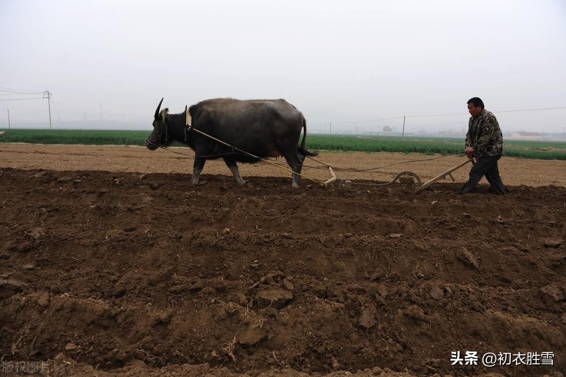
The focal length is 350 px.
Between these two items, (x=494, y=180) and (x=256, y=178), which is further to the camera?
(x=256, y=178)

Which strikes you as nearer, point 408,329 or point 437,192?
point 408,329

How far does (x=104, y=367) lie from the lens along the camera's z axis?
112 inches

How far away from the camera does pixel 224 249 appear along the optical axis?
448 cm

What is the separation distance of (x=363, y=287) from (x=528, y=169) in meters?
15.7

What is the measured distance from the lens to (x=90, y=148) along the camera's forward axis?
2291 centimetres

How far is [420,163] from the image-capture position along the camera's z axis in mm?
17594

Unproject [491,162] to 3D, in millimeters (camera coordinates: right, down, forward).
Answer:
(4339, -539, 7188)

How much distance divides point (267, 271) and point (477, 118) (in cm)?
582

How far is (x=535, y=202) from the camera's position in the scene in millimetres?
6910

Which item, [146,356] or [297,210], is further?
[297,210]

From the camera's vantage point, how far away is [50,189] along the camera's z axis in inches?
285

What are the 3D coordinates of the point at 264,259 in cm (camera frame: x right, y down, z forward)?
(-23, 89, 434)

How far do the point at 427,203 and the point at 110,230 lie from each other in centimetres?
554

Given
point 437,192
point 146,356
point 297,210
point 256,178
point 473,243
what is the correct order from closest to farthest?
point 146,356, point 473,243, point 297,210, point 437,192, point 256,178

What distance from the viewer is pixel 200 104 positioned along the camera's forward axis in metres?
8.47

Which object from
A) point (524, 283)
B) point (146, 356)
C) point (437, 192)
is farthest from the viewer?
point (437, 192)

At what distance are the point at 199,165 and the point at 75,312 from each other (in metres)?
5.16

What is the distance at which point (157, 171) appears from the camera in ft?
40.3

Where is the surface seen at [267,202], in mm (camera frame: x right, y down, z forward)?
(-288, 257, 6492)

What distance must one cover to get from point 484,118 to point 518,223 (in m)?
2.58

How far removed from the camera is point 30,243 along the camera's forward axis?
454cm

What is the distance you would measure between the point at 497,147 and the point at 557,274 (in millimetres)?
3715
